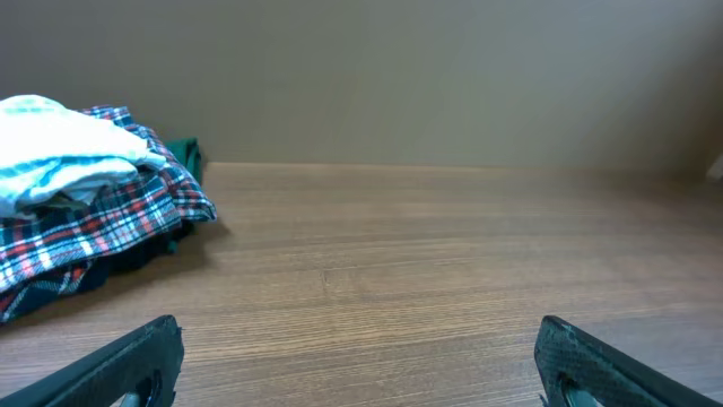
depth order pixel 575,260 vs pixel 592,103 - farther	Pixel 592,103.
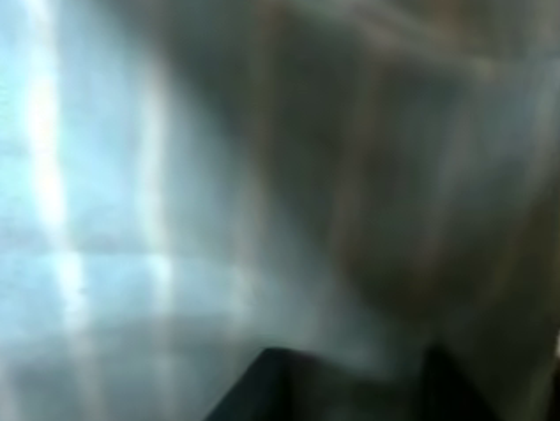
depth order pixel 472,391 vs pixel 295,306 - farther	Pixel 295,306.
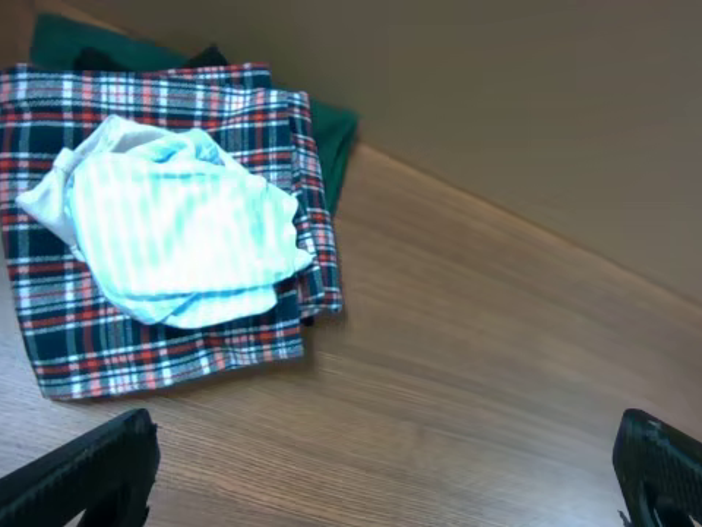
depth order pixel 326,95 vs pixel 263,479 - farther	Pixel 326,95.
